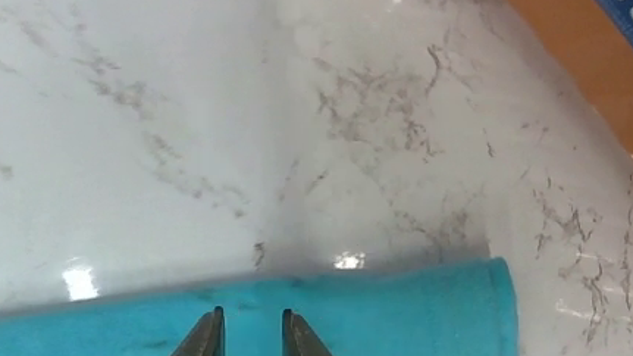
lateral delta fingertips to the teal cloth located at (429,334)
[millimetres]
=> right: 57
